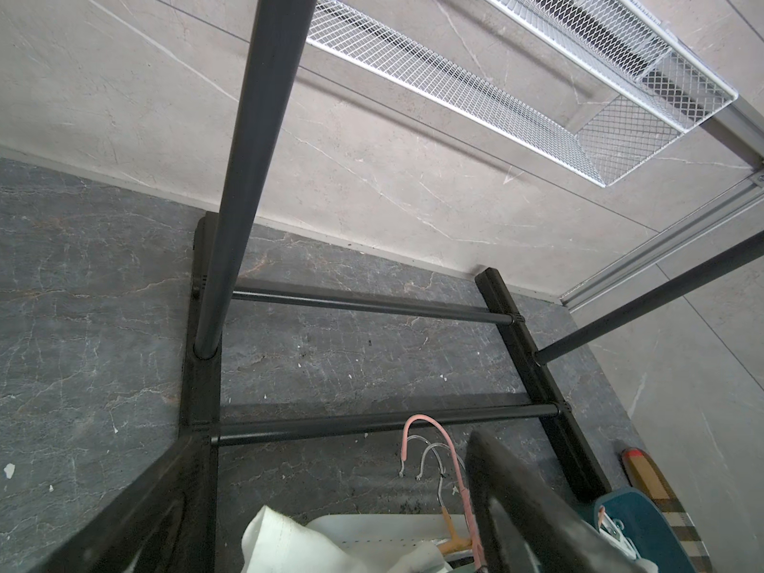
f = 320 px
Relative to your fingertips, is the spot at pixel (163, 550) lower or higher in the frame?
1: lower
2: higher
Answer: 1
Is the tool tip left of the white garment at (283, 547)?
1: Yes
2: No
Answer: 2
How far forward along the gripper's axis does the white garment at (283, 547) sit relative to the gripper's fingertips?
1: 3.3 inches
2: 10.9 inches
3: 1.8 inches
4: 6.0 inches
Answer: 3
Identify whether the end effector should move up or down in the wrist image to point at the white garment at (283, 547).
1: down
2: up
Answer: 1
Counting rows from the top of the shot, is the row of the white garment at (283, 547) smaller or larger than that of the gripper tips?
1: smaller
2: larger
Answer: 2
